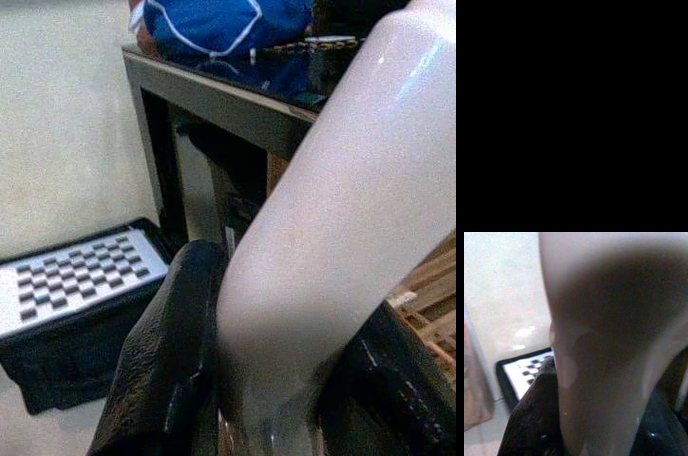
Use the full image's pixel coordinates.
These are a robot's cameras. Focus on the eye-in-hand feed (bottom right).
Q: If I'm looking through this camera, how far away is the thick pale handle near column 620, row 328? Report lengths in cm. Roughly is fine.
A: 6
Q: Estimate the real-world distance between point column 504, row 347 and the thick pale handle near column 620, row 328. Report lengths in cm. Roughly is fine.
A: 97
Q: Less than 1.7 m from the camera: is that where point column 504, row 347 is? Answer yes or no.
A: Yes.
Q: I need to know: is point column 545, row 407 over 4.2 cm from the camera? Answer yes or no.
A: Yes.
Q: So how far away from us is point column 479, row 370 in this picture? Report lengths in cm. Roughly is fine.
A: 93
